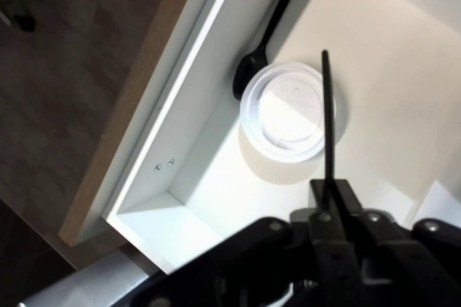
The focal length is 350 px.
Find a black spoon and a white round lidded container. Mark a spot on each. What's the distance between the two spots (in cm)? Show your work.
Black spoon: at (252, 68), depth ≈ 33.4 cm
White round lidded container: at (287, 111), depth ≈ 33.4 cm
Gap in the image plane ≈ 5.3 cm
Depth gap = 33.4 - 33.4 = 0.0 cm
Distance = √(gap in the image plane² + depth gap²) = √(5.3² + 0.0²) = 5.3 cm
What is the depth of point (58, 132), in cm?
149.1
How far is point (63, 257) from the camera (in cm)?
165.1
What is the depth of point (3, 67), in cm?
152.0
